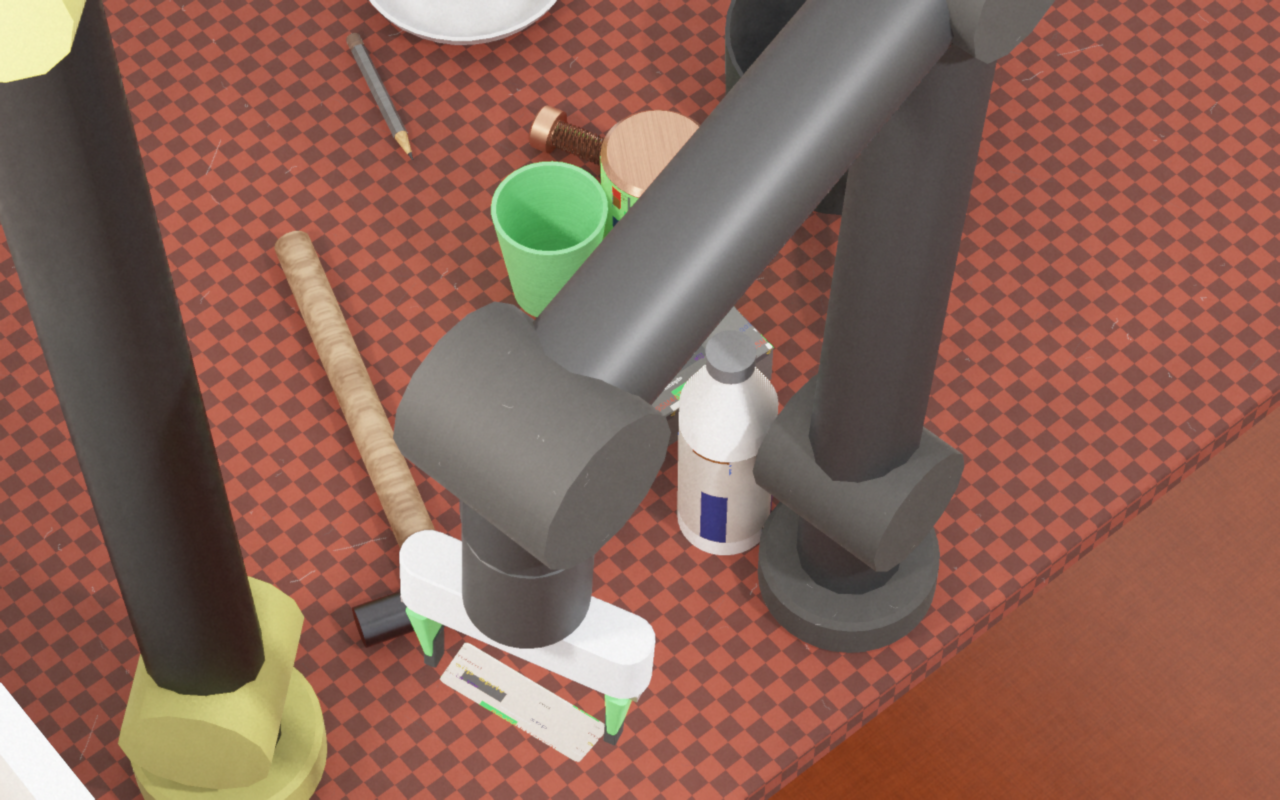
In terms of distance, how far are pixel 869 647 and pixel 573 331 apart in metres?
0.57

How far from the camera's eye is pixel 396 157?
2.10 meters

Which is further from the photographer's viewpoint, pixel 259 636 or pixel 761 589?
pixel 761 589

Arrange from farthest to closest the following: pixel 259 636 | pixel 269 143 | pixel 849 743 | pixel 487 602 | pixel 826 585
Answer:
pixel 849 743 > pixel 269 143 > pixel 826 585 > pixel 259 636 > pixel 487 602

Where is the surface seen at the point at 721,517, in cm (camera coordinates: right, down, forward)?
(5.0, 7.3, 188.4)

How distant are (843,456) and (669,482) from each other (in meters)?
0.23

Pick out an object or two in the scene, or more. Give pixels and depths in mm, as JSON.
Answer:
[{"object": "pencil", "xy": [379, 91], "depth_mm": 2117}, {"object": "cup", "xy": [547, 224], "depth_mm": 2023}]

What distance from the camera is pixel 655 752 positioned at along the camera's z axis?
1.84m

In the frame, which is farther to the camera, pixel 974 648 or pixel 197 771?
pixel 974 648

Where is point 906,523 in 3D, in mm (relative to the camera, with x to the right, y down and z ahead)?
(156, 72, 1780)

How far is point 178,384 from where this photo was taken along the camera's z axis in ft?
4.85

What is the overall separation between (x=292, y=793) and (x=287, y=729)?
0.132 ft

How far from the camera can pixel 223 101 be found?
2125mm

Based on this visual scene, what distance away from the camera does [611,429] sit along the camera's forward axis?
4.370ft

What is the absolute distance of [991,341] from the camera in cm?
201.2

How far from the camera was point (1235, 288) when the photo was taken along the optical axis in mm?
2035

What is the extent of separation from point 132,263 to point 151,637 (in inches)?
13.33

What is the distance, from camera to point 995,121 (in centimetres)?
211.4
